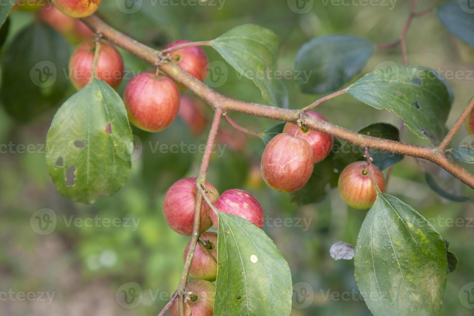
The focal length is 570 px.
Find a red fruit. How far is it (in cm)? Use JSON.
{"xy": [152, 101], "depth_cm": 25.8}
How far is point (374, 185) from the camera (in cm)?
23.5
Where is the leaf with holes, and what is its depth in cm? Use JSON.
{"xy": [89, 144], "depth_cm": 25.0}
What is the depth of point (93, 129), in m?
0.249
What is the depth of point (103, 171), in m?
0.254
